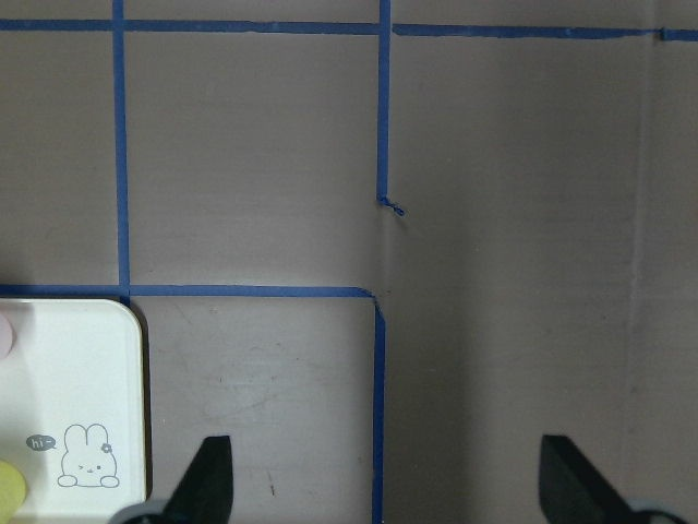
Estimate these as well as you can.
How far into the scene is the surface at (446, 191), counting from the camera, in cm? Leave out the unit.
47.0
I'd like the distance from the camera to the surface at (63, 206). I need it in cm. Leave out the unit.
46.7
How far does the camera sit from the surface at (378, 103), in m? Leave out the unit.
0.463
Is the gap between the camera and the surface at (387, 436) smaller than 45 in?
yes
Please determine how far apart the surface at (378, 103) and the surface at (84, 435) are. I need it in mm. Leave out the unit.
419
